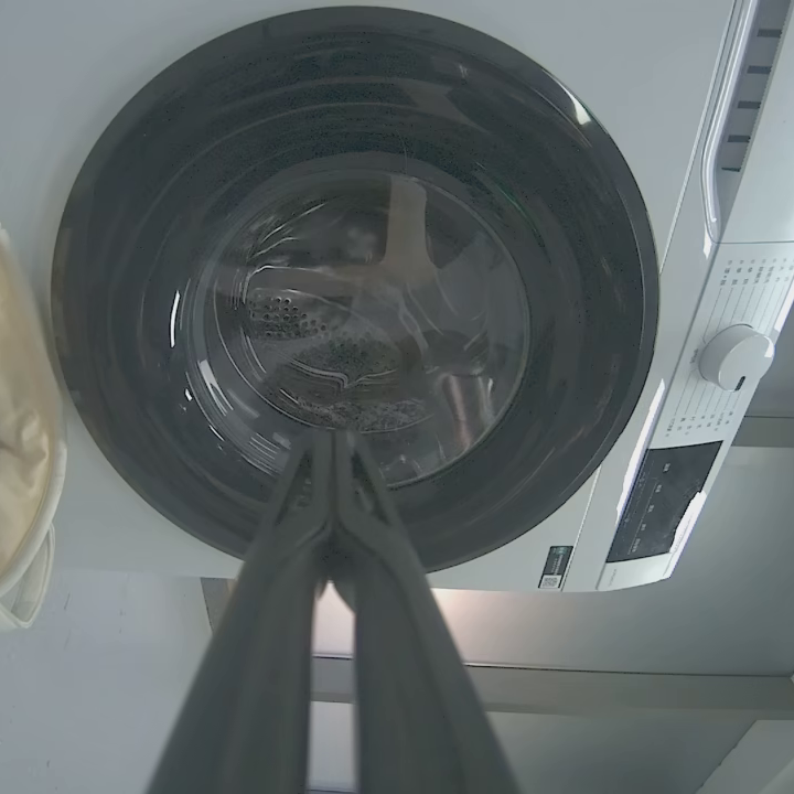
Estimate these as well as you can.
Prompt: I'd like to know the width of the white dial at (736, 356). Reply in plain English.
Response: 0.055 meters

